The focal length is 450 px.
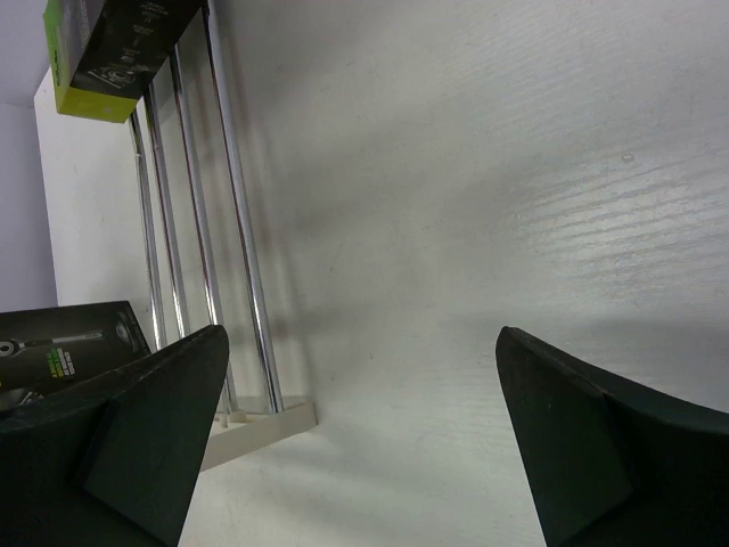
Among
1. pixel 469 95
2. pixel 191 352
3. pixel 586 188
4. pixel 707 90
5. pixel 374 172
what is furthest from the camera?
pixel 374 172

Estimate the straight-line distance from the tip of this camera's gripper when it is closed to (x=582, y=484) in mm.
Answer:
80

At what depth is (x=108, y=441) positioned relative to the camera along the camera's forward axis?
0.263ft

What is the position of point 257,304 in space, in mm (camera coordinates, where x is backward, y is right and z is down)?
(-289, -67, 21)

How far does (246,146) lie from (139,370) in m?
0.261

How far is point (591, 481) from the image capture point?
8.8 centimetres

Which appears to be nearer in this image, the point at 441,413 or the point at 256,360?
the point at 441,413

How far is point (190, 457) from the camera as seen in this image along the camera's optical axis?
118 millimetres

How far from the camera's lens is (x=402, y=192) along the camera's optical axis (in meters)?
0.233

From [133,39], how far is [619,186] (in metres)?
0.335

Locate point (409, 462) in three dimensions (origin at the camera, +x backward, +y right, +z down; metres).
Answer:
(-0.242, 0.026, 0.103)

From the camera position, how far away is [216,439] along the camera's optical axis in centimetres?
24.6

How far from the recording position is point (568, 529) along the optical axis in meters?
0.097

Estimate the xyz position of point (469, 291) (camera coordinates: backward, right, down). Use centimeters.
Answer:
(-20.9, 5.0, 0.9)

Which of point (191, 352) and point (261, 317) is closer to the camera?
point (191, 352)

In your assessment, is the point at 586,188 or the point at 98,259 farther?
the point at 98,259

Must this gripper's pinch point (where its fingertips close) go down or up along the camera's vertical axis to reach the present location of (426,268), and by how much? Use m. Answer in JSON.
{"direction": "up", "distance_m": 0.021}

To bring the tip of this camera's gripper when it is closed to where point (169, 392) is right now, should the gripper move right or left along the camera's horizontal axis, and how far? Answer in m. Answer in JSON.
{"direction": "left", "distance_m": 0.042}

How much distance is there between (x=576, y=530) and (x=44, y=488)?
0.099 metres

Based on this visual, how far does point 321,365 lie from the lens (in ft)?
0.942

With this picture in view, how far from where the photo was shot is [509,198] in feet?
0.633

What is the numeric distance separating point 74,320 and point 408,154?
0.415 metres

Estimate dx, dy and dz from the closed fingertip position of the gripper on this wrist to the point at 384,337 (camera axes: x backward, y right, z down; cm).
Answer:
(-9.9, 1.5, 1.8)

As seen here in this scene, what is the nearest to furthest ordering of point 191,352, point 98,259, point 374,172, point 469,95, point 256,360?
point 191,352
point 469,95
point 374,172
point 256,360
point 98,259

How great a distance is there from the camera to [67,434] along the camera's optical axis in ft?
0.228

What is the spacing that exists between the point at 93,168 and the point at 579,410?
0.652 m

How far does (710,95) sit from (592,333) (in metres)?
0.089
